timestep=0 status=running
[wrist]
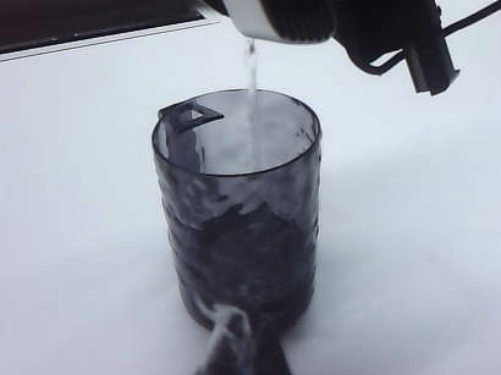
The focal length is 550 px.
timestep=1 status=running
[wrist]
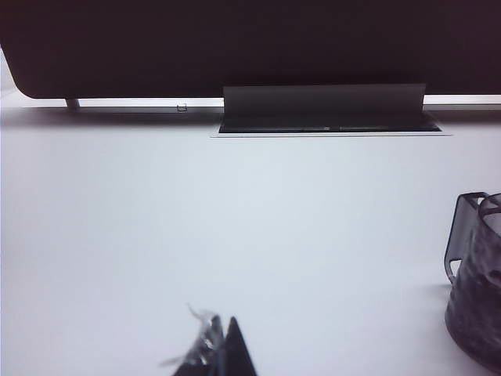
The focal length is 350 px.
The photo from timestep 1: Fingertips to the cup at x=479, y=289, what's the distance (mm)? 200 mm
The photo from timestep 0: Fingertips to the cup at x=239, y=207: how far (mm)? 135 mm
